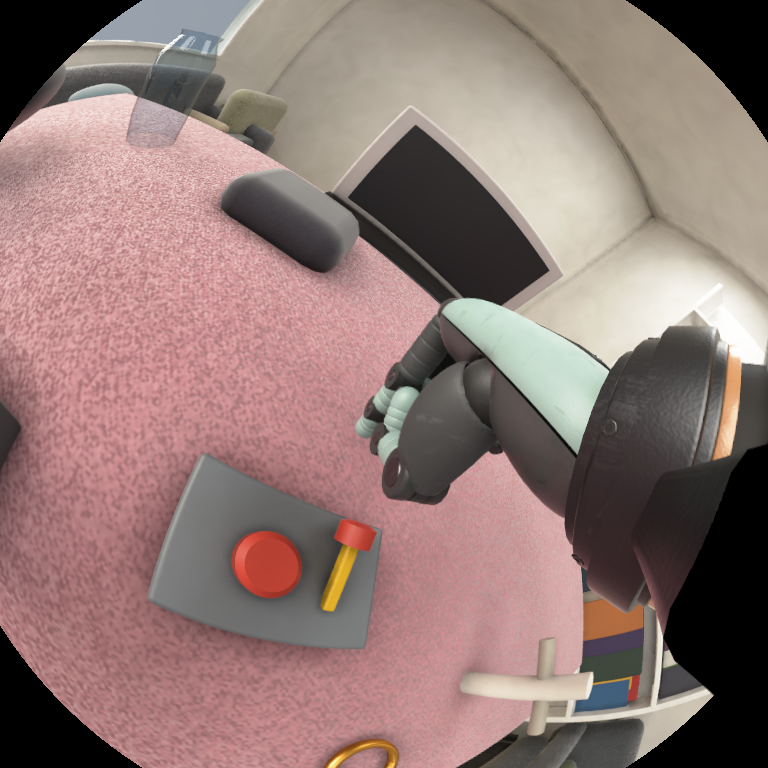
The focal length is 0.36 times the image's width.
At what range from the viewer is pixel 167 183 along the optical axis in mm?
207

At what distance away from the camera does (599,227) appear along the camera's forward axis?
2.025 meters

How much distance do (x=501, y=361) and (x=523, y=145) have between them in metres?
3.072

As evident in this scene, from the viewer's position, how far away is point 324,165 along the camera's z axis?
2.095 m

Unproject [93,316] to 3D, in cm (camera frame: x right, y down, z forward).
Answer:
(-21.4, -5.0, 11.4)

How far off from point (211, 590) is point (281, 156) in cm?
327.7

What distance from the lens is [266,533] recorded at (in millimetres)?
114

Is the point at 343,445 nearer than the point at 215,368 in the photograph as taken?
No

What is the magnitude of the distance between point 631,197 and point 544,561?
3669mm

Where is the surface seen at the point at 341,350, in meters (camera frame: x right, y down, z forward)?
(-0.044, -0.035, 0.282)

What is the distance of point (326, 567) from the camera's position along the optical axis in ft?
0.436

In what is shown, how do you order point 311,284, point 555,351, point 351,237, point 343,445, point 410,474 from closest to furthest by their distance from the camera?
point 555,351, point 410,474, point 343,445, point 311,284, point 351,237

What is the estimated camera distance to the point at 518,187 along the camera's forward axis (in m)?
2.000

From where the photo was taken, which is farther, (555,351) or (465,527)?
(465,527)

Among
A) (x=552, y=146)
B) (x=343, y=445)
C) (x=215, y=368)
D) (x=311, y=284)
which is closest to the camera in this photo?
(x=215, y=368)

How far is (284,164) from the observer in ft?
6.817

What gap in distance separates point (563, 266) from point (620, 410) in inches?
136.65

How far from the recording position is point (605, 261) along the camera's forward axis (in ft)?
7.112

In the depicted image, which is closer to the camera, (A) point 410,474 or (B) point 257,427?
(A) point 410,474

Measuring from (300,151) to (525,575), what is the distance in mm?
3307

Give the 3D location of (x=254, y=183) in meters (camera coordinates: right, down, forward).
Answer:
(-0.157, -0.243, 0.243)

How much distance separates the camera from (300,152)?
1.984 meters

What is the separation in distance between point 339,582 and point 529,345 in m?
0.148
